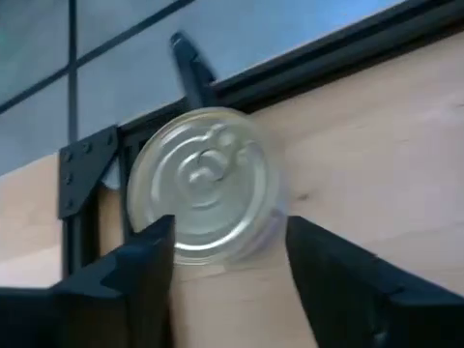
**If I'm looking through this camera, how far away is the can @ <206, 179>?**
The depth is 6.9 inches.

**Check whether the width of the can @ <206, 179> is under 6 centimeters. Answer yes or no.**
No.

